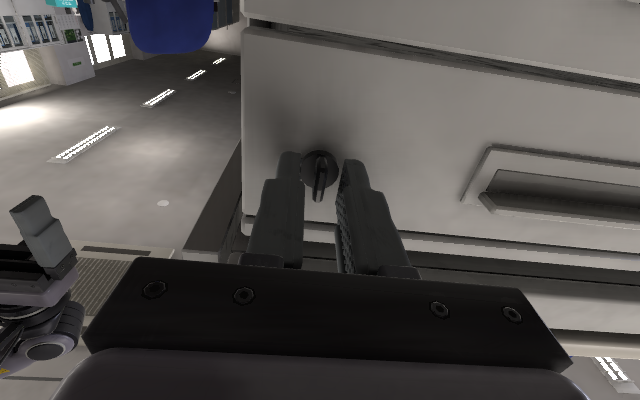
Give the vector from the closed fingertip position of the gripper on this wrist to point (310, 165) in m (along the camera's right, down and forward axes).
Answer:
(-0.005, -0.007, 0.003)

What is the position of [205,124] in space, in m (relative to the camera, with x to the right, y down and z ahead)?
(-2.152, -1.419, 5.354)

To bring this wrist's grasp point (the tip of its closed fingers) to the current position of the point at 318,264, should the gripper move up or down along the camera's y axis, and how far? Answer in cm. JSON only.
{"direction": "down", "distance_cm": 6.0}

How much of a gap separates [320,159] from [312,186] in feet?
0.061

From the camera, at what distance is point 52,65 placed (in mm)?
5744

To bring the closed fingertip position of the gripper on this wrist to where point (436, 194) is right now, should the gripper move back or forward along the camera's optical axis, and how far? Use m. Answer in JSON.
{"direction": "forward", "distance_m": 0.023}

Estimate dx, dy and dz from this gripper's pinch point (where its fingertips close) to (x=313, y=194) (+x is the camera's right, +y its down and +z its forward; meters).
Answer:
(-0.003, 0.009, -0.004)

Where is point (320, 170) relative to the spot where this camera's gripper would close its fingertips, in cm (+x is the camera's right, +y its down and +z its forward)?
(0.1, -0.3, -1.3)

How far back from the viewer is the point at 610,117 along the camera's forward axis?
0.494 feet

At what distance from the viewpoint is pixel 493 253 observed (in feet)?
0.677

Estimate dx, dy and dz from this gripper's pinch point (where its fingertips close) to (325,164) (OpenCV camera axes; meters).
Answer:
(0.003, -0.007, -0.008)

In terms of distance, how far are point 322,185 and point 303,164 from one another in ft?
0.063

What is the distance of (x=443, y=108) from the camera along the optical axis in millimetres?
146

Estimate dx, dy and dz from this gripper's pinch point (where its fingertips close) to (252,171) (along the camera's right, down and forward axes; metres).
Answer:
(-0.038, -0.005, 0.011)

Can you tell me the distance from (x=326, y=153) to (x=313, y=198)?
0.085 ft

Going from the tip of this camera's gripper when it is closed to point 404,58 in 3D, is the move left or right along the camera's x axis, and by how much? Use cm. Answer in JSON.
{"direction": "right", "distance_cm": 4.0}

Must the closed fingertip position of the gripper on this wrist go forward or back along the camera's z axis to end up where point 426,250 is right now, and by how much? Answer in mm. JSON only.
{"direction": "forward", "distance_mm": 50}

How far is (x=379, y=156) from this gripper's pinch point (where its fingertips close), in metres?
0.037

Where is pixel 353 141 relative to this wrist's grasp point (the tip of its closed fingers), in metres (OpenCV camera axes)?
(0.019, -0.020, 0.002)

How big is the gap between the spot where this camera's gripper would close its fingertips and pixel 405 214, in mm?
67
